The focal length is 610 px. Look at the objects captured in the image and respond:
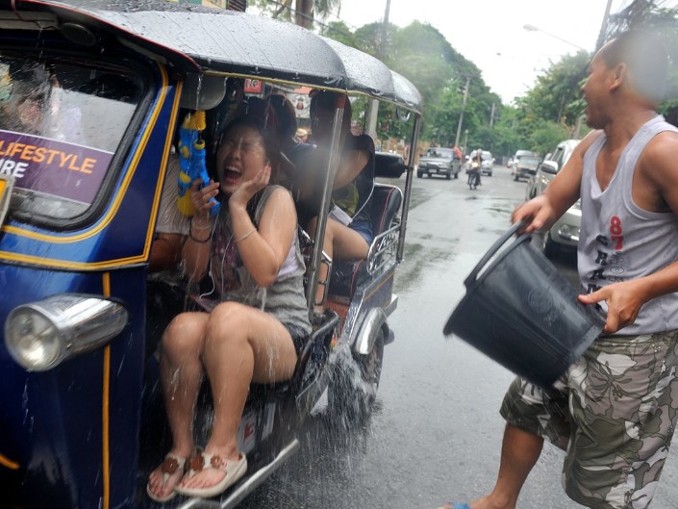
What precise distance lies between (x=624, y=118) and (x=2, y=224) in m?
2.00

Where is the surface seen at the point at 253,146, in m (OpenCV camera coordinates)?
(-0.35, -0.44, 2.50)

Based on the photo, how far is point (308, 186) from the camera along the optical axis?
3271 millimetres

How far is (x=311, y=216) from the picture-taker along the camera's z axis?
3280 mm

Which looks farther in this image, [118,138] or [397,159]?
[397,159]

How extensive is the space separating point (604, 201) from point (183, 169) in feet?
5.03

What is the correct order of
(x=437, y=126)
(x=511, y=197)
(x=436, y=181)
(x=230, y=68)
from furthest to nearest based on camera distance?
(x=437, y=126)
(x=436, y=181)
(x=511, y=197)
(x=230, y=68)

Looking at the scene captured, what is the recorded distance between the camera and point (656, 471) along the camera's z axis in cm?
214

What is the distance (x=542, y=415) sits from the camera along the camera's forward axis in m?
2.43

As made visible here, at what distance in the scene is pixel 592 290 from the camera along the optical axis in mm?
2232

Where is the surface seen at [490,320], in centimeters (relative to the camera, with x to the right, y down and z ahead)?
(50, 22, 206)

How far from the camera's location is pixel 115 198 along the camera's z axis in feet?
6.04

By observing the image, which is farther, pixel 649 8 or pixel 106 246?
pixel 649 8

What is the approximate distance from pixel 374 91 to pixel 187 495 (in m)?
1.87

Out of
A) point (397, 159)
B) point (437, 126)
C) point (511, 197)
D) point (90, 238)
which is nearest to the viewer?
point (90, 238)

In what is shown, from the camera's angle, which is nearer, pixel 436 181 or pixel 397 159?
pixel 397 159

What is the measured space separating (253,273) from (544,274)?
1053 mm

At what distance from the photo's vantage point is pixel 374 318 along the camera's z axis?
3686 mm

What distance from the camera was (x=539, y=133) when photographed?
3701cm

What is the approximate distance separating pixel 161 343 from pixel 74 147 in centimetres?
81

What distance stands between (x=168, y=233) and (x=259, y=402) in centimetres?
81

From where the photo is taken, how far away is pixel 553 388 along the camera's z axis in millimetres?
2298

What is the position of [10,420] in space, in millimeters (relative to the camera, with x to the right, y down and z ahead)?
(-916, 464, 1669)
